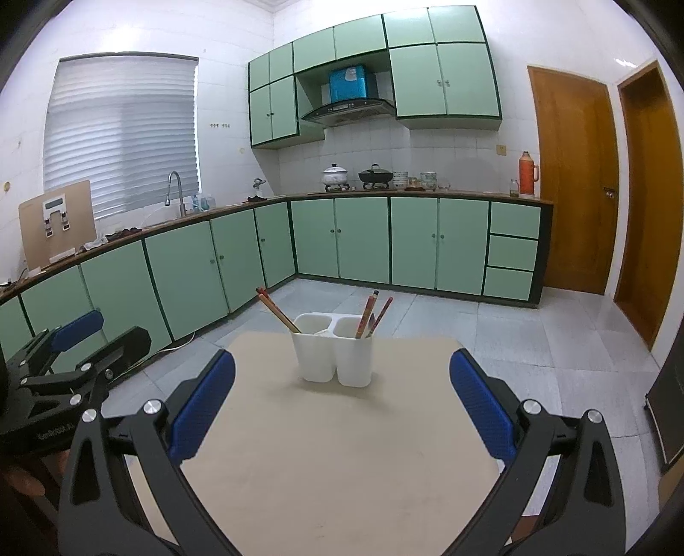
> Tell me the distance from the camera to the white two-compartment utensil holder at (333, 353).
Roughly 0.46 metres.
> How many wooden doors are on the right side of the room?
Two
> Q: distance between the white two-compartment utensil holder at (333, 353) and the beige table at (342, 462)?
It comes to 0.19 metres.
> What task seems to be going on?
Sticks or utensils seem to be getting sorted into a container on the table.
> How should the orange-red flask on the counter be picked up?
By its handle, keeping it upright
